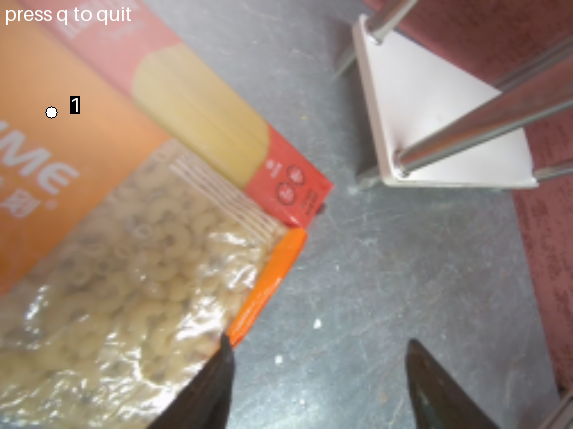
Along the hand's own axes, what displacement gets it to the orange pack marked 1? Estimate: 150 mm to the left, 75 mm up and 88 mm forward.
